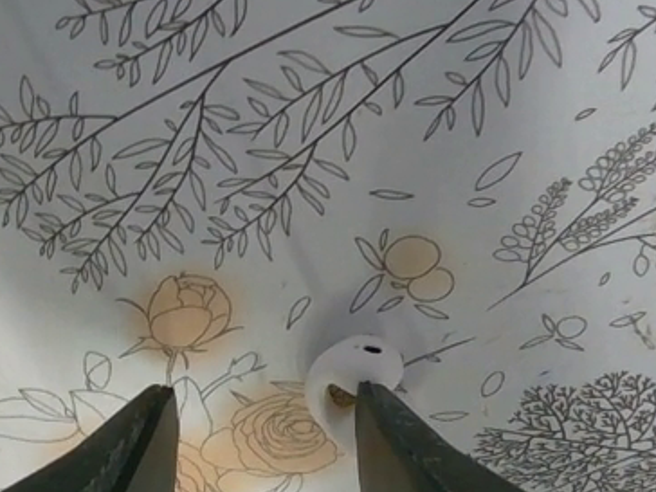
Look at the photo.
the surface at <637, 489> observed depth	18.5 centimeters.
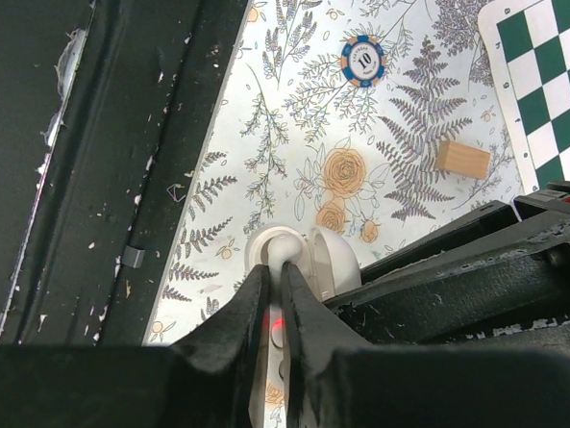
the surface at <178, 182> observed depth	29.7 centimeters.
